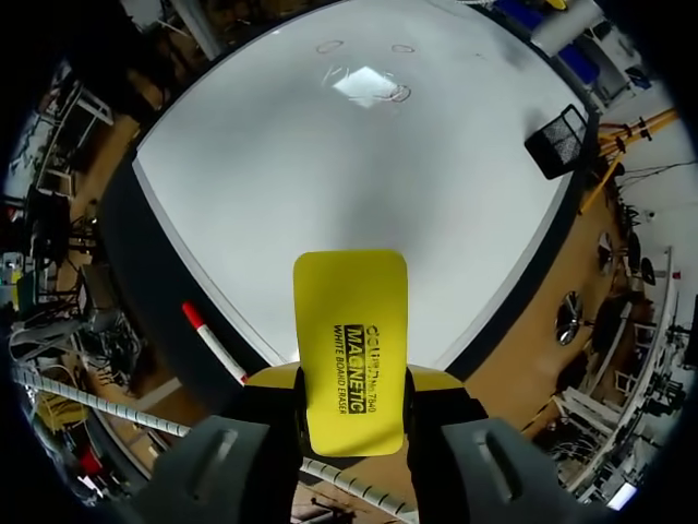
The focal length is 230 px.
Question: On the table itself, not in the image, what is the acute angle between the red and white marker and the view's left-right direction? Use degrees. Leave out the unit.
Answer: 48

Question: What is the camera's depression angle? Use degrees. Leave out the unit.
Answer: 88

